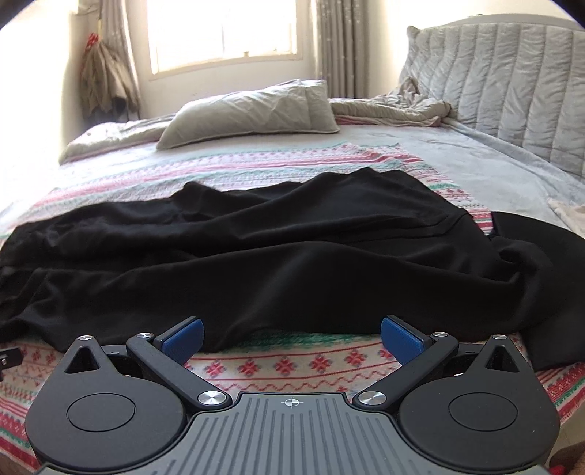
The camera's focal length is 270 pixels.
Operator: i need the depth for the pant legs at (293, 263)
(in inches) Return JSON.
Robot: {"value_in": 9}
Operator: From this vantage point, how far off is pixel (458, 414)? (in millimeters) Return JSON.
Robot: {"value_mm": 45}
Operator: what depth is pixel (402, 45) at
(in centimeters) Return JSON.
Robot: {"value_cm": 153}
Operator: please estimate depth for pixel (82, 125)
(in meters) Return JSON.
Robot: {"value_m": 1.73}
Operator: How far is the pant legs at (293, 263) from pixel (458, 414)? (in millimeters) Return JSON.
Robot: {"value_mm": 193}
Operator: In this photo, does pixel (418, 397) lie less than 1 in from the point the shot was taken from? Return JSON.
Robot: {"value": false}
